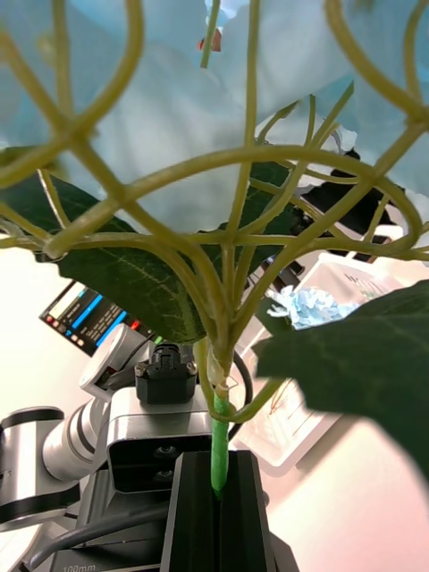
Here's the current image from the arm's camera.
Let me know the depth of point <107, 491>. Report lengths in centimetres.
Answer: 16.5 centimetres
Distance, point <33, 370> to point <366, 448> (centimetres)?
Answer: 192.0 centimetres
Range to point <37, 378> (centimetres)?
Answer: 196.5 centimetres
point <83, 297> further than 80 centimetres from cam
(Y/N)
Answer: Y
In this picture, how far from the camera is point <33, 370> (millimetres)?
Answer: 1958 millimetres
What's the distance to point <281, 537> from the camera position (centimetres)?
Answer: 50.7 centimetres
